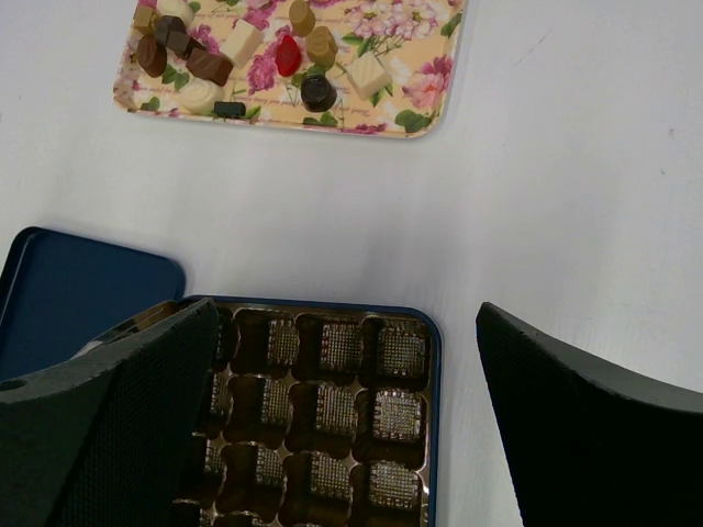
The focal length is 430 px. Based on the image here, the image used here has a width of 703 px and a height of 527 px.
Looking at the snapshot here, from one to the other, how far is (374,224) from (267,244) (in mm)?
86

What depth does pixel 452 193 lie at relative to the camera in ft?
1.018

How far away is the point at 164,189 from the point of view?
1.214 feet

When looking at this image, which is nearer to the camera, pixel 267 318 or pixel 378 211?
pixel 267 318

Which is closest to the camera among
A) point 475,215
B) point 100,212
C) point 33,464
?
point 33,464

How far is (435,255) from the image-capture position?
306 mm

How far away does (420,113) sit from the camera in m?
0.323

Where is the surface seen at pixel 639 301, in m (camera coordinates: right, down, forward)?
(0.182, 0.025, 0.271)

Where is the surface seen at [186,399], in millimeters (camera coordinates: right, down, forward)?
(-48, 39, 122)

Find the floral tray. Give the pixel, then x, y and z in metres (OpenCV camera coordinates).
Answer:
(428, 65), at (0.058, -0.151, 0.328)

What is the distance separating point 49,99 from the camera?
0.420 m

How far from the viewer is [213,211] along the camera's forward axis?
0.355 metres

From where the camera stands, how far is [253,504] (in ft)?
0.899

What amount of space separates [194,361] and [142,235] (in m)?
0.279

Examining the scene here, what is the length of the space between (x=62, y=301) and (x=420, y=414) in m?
0.324

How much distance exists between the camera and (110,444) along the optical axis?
0.085m

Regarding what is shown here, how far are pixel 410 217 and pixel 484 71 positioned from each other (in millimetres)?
124

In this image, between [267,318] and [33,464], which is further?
[267,318]
